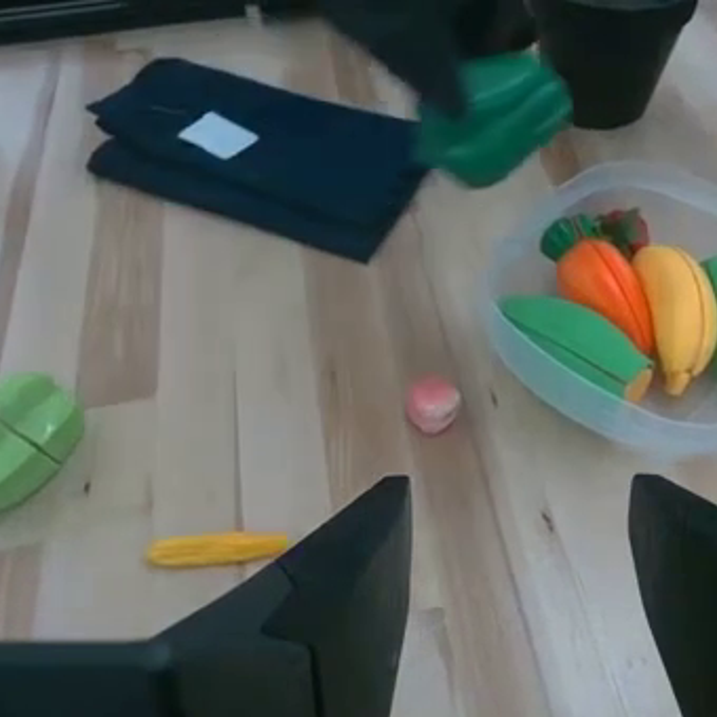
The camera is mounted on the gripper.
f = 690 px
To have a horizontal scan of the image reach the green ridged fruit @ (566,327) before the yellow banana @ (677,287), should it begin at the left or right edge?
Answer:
Left
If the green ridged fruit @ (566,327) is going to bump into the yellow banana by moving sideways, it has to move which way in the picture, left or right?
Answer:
Right
